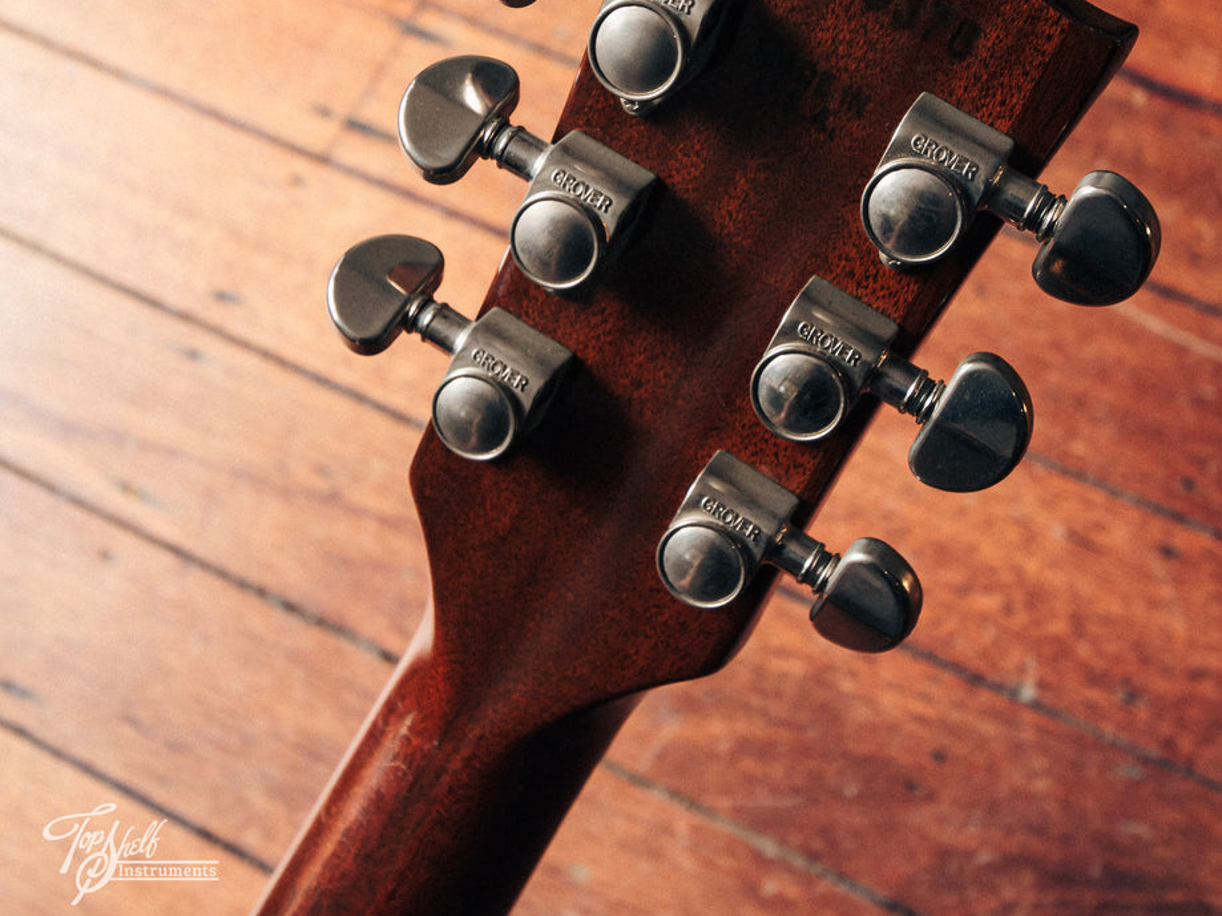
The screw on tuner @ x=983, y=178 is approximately 24 mm in width.
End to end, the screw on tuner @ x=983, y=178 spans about 48 mm.
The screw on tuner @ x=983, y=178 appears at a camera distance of 304 mm.
